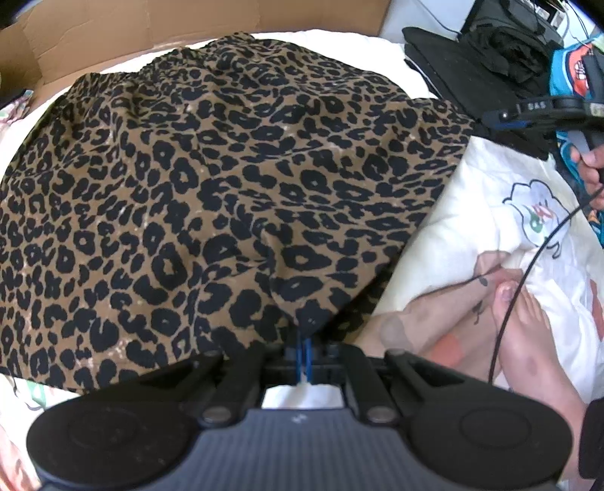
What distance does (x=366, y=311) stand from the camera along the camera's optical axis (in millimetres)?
189

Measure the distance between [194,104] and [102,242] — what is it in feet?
0.524

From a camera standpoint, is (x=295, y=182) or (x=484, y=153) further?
(x=484, y=153)

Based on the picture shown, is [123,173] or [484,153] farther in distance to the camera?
[484,153]

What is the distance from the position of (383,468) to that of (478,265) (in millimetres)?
215

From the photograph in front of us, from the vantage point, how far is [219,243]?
0.195 metres

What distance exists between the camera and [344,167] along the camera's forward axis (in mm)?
237

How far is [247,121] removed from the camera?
0.247m

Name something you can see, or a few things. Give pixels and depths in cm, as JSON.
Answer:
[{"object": "leopard-print garment", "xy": [226, 181], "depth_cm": 21.1}]

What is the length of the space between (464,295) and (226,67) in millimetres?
341

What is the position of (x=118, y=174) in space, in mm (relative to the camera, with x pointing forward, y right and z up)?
(222, -177, 89)

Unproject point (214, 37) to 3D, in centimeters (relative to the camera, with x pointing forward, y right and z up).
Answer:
(36.6, -15.5, 41.9)

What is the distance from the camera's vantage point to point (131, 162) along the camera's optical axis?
21.8 cm

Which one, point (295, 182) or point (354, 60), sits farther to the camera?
point (354, 60)

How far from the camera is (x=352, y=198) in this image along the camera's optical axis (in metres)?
0.231

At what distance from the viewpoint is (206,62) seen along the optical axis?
0.270 metres

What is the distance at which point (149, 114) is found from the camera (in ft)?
0.773

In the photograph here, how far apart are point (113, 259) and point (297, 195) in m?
0.162
